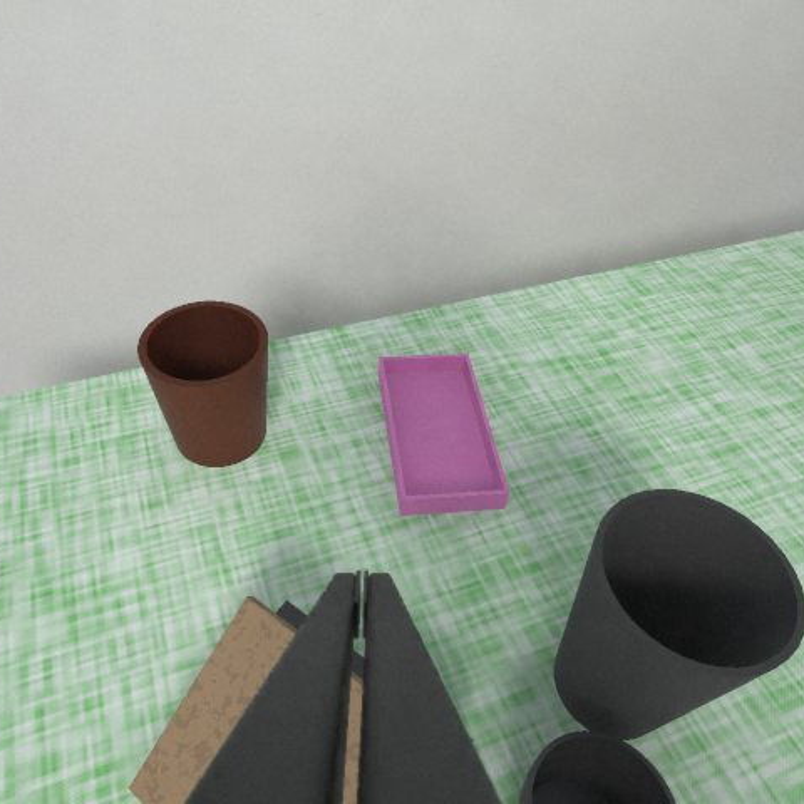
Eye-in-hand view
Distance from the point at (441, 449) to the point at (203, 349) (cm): 15.5
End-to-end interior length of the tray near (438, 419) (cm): 10.8
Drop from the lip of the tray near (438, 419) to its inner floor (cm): 1.3
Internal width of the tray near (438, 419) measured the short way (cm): 5.5
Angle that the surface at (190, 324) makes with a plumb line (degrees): 5
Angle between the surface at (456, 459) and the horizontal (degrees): 0
